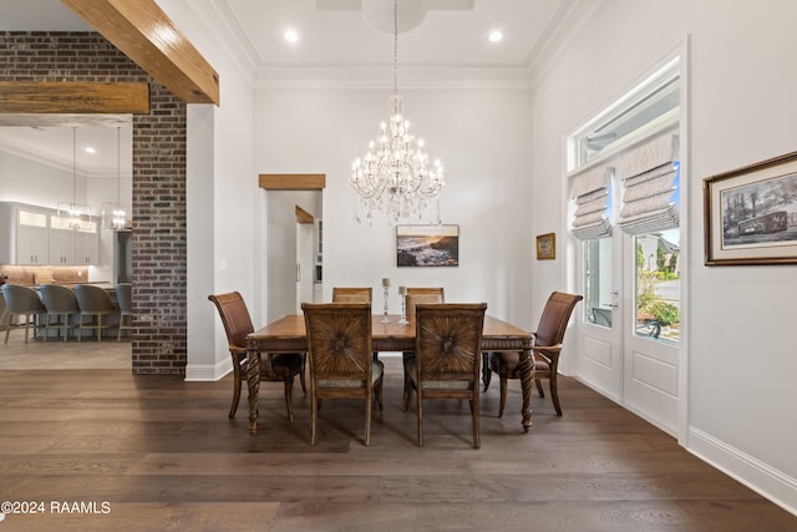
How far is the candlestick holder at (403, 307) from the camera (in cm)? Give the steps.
Edge pixels: (402, 285), (402, 323)
Actual size ~ 33.7 cm
Apparent size = 323 - 285 = 38 px
Focal length ~ 370 px
Distance from the camera = focal length * actual size / apparent size = 370 * 33.7 / 38 = 328.1 cm
